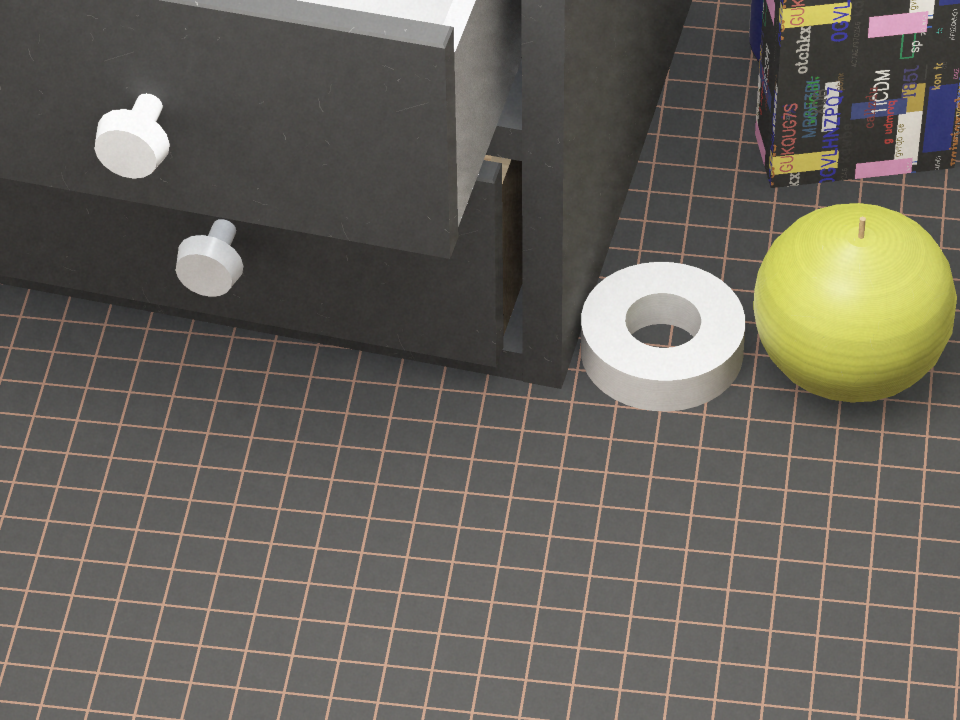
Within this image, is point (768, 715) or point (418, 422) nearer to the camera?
point (768, 715)

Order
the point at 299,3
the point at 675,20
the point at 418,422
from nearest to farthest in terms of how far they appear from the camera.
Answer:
the point at 299,3, the point at 418,422, the point at 675,20

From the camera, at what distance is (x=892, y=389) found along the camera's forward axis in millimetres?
1451

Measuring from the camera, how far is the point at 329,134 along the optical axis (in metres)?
1.303

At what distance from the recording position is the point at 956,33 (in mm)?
1515

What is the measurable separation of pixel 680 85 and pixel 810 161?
87 millimetres

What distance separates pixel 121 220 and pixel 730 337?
0.258m

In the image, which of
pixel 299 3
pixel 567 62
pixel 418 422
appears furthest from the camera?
pixel 418 422

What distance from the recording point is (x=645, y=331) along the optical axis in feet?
4.953

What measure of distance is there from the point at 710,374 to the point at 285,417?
0.178 metres

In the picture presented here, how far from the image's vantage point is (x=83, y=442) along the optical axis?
4.822ft

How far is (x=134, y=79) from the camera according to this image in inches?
51.54

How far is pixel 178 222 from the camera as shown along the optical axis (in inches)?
57.37

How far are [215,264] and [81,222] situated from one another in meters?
0.077

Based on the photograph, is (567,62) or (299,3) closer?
(299,3)

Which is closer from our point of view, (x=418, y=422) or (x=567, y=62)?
(x=567, y=62)

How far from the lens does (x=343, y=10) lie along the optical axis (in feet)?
4.167

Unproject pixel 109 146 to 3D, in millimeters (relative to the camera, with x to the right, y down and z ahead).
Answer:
(-136, -78, 1297)

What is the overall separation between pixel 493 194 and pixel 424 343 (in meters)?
0.098

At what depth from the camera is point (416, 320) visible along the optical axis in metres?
1.463

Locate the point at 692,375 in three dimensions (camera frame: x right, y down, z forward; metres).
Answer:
(0.088, 0.006, 1.466)

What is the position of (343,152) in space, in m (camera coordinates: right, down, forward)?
(-0.050, -0.077, 1.308)

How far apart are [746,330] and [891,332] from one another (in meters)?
0.096
